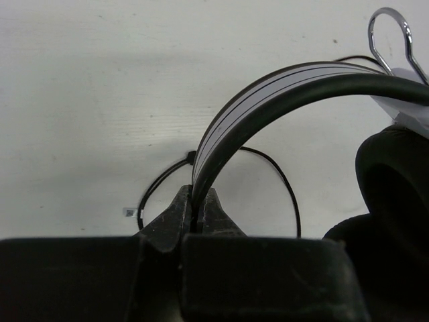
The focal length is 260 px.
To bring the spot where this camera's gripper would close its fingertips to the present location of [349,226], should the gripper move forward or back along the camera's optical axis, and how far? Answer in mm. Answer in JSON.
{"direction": "forward", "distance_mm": 35}

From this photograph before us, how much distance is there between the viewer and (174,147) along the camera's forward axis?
1.038 ft

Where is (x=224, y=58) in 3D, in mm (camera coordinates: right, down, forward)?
(19, -134, 335)

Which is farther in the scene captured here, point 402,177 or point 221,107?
point 221,107

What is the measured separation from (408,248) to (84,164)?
11.39 inches

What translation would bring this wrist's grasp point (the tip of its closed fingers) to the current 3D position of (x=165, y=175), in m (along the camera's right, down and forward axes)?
(-0.047, -0.003, 0.163)

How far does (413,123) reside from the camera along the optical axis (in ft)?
0.356

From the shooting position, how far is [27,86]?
0.887 feet

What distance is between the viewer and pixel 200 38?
326 millimetres

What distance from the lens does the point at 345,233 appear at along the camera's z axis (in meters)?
0.184

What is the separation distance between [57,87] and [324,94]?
0.282m

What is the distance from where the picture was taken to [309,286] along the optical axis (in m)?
0.031

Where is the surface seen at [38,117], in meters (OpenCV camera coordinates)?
(-0.180, -0.048, 0.273)

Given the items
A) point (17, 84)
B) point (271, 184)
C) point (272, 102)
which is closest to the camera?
point (272, 102)

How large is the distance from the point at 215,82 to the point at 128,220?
198 mm

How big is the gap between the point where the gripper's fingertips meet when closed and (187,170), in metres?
0.173

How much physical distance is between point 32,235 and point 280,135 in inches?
12.50

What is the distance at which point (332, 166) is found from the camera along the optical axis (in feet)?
1.268

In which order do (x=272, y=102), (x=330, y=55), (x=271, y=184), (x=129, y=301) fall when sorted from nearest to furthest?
(x=129, y=301)
(x=272, y=102)
(x=271, y=184)
(x=330, y=55)

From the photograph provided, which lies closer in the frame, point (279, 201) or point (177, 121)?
point (177, 121)

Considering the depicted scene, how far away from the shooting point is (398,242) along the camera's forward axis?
0.153m

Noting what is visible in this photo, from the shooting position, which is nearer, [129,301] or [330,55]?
[129,301]

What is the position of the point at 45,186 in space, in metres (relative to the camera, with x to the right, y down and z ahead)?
(-0.173, 0.025, 0.276)

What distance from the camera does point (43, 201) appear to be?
275 mm

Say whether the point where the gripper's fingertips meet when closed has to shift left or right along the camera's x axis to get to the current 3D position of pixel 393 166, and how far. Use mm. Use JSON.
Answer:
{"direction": "right", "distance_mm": 100}

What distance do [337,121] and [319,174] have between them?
0.085 metres

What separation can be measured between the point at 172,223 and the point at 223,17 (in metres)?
0.321
